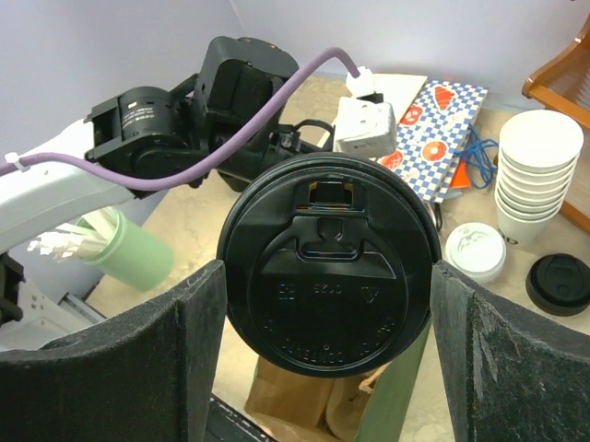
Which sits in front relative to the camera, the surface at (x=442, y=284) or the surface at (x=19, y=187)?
The surface at (x=442, y=284)
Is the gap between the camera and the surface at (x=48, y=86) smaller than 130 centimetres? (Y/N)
Y
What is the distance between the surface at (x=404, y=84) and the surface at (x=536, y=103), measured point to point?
25.8 centimetres
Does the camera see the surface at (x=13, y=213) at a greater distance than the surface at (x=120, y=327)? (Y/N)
Y
